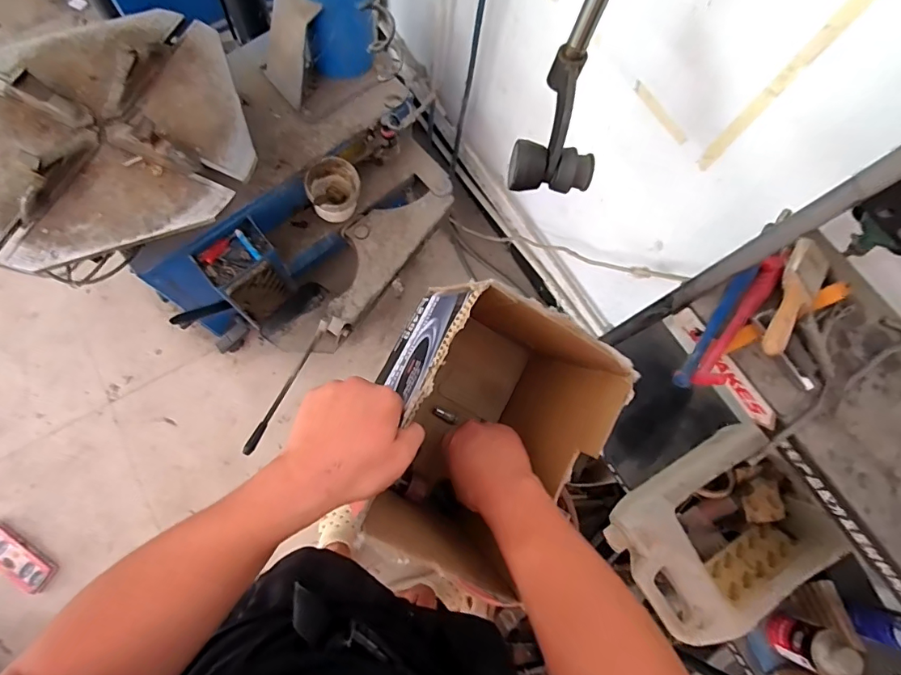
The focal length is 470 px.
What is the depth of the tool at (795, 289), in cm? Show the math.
Opposite edges: (816, 243), (768, 355)
True span parallel to the image plane ≈ 13.9 cm
Apparent span = √((816 − 768)² + (355 − 243)²) = 122 px
Distance = focal length × true span ÷ apparent span = 470 × 13.9 ÷ 122 = 53.5 cm
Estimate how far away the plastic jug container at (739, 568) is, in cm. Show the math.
Opposite edges: (663, 624), (819, 508)
True span parallel to the image plane ≈ 32.1 cm
Apparent span = √((819 − 663)² + (624 − 508)²) = 194 px
Distance = focal length × true span ÷ apparent span = 470 × 32.1 ÷ 194 = 77.8 cm
